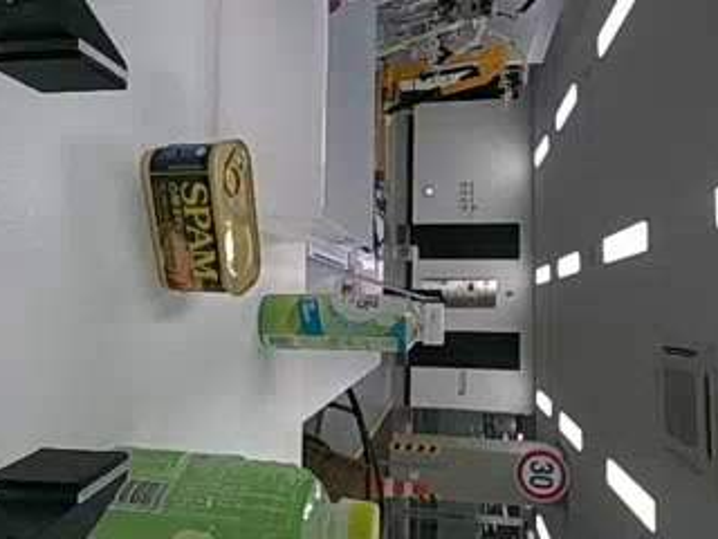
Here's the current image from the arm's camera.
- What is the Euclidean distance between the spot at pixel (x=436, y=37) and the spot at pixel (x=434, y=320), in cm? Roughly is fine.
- 471 centimetres
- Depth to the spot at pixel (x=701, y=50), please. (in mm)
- 3411 millimetres
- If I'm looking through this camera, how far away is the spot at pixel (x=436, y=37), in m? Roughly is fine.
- 4.56 metres
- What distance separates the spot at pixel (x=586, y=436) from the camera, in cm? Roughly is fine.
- 565 centimetres
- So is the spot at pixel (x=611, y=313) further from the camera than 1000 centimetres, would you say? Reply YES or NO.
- NO
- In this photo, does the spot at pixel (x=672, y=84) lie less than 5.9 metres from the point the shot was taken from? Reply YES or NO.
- YES
